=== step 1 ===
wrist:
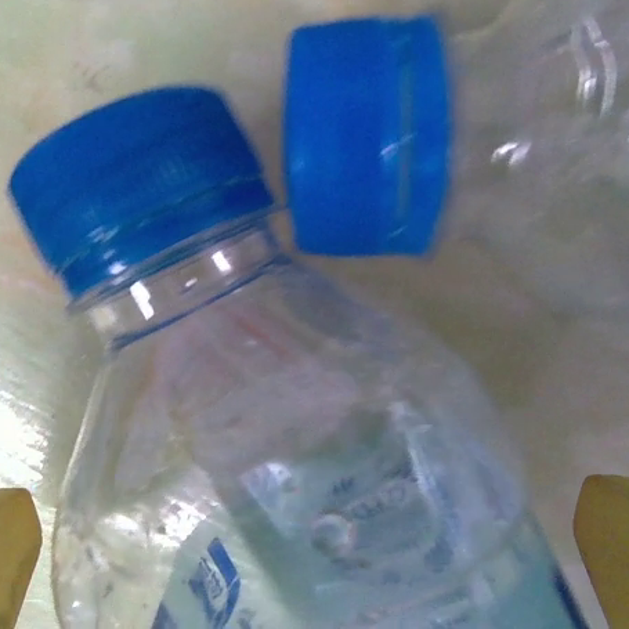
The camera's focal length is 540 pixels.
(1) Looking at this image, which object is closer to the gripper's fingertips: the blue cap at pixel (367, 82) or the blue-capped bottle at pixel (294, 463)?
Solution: The blue-capped bottle.
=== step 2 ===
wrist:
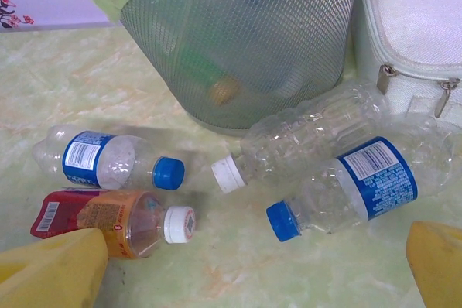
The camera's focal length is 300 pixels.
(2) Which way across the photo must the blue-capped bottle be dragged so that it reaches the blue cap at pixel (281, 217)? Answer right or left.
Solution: Left.
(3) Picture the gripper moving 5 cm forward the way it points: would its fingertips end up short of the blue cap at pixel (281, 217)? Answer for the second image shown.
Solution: Yes.
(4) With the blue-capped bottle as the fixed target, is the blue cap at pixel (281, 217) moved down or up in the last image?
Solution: Up.
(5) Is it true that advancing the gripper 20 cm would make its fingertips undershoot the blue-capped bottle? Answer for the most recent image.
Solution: No.
